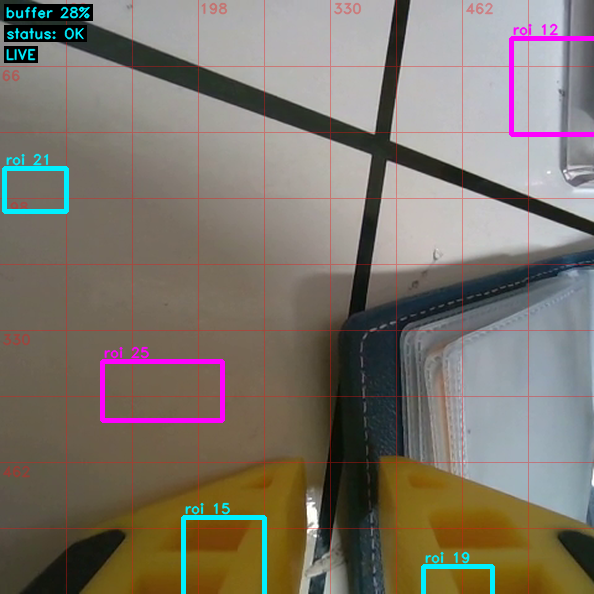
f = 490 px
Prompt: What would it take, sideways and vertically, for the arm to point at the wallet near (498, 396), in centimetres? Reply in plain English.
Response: For a straight-on approach to the wallet near (498, 396), shift the end effector 3.4 cm to the right and 0.7 cm up.

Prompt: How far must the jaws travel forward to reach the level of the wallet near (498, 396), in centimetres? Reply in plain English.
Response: Along the gripper's pointing direction, the wallet near (498, 396) lies ahead of the fingertips by 1.6 cm.

